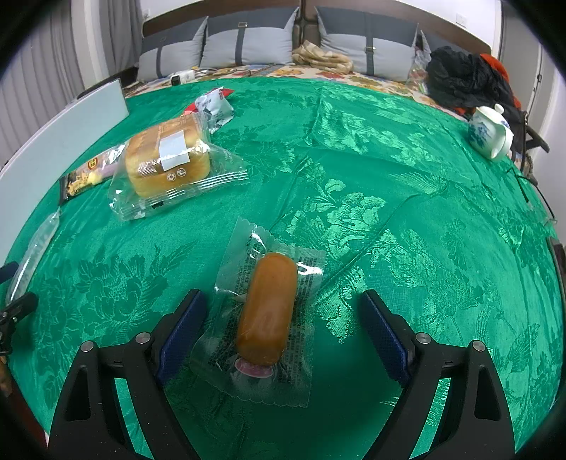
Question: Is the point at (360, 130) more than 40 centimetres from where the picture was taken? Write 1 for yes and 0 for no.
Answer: 0

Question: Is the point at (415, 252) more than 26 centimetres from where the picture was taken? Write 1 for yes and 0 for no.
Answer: 0

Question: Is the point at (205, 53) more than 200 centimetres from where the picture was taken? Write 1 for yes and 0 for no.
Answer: 0

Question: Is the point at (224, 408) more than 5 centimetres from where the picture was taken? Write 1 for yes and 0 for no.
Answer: 1

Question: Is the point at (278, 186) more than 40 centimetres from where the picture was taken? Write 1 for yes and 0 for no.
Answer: 0

